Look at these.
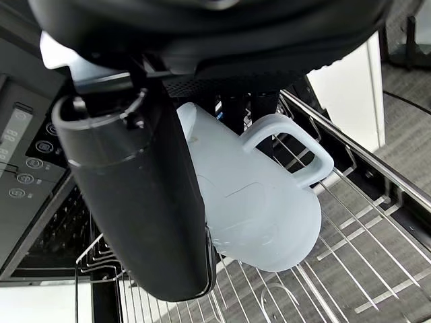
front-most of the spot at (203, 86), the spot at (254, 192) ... The spot at (203, 86)
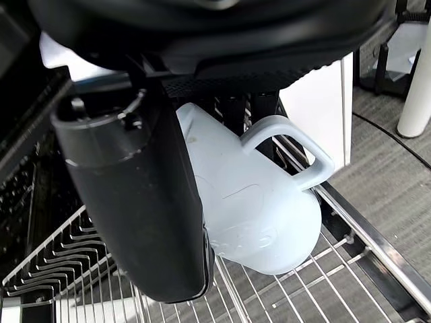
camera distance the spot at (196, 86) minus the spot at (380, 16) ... 3 centimetres
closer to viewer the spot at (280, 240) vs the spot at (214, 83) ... The spot at (214, 83)
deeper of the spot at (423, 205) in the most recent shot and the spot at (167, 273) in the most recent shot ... The spot at (423, 205) in the most recent shot
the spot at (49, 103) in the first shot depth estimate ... 19 centimetres
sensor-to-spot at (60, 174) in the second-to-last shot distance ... 24 centimetres
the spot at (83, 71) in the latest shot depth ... 5 centimetres
